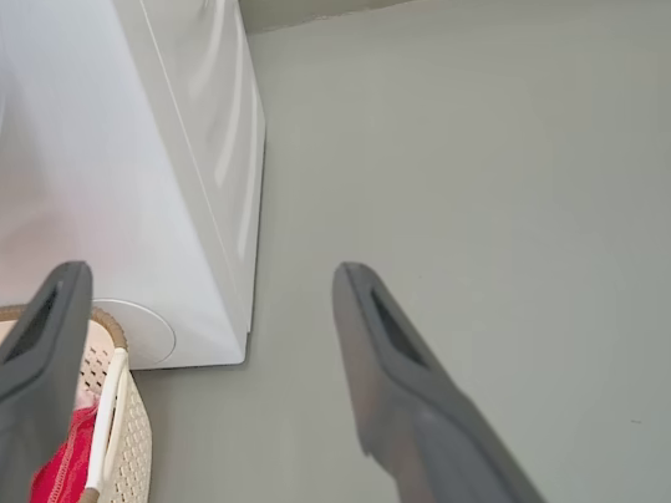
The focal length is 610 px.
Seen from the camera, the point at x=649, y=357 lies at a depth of 55 centimeters.
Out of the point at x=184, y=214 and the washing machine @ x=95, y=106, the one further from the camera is the point at x=184, y=214.
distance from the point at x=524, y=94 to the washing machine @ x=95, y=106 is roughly 61 centimeters
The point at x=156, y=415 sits 56 centimeters from the camera.
